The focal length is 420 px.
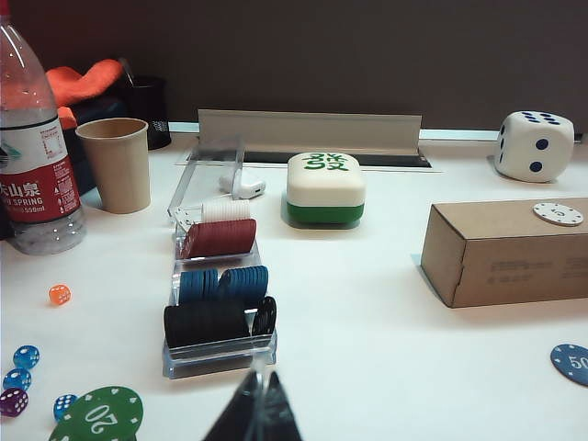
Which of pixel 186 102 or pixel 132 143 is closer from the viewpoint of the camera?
pixel 132 143

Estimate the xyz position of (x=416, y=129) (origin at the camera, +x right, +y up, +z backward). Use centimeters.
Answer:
(19.2, 15.5, -69.8)

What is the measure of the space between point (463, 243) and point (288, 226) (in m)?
0.20

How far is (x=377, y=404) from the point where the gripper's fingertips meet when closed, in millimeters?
202

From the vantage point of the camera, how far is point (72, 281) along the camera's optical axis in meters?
0.37

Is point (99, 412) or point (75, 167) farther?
point (75, 167)

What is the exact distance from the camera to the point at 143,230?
0.46 m

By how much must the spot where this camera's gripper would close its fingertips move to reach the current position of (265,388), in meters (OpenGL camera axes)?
(-0.015, -0.073, -0.183)

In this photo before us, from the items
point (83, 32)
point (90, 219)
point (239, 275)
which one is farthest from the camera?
point (83, 32)

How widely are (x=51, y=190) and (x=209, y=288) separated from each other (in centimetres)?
18.9

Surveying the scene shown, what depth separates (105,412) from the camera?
7.93 inches

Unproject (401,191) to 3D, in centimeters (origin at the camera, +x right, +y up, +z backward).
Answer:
(13.3, 4.0, -55.9)

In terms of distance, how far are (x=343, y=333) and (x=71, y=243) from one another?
0.28 metres

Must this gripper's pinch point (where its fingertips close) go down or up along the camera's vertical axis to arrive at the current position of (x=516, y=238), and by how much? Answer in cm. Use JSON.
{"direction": "up", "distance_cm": 2.5}

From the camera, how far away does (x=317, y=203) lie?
0.45 metres

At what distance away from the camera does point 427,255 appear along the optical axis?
387 mm

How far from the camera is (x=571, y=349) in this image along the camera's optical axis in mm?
313

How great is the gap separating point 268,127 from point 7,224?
403 millimetres

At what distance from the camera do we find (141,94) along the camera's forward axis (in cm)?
62.6

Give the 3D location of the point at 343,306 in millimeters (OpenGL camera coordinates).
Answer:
(35, -72, -353)

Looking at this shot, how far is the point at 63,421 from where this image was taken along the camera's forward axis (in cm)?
19.6

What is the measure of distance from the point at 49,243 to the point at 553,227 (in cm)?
45.1

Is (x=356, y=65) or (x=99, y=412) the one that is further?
(x=356, y=65)

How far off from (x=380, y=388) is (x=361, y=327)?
0.188 ft

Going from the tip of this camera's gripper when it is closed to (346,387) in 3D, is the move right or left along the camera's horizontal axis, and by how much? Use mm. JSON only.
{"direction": "right", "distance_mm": 40}

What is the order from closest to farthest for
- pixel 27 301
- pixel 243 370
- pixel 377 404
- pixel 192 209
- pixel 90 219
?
pixel 377 404, pixel 243 370, pixel 27 301, pixel 192 209, pixel 90 219

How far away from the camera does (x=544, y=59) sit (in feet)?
2.22
